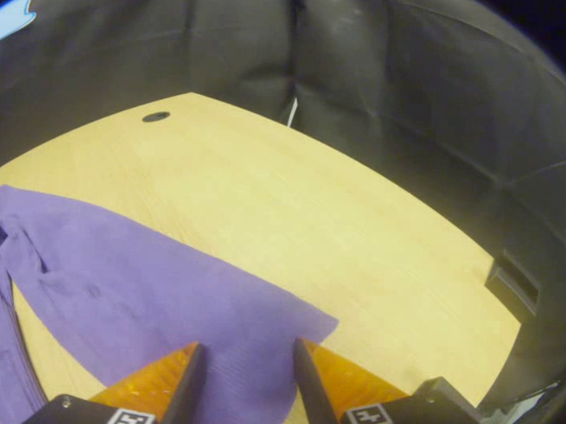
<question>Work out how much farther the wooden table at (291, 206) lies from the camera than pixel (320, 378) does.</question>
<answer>~0.155 m.</answer>
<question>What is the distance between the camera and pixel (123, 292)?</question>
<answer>~0.153 m.</answer>
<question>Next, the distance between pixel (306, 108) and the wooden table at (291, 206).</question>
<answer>~0.516 m.</answer>
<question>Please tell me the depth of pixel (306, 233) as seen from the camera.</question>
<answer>~0.221 m.</answer>
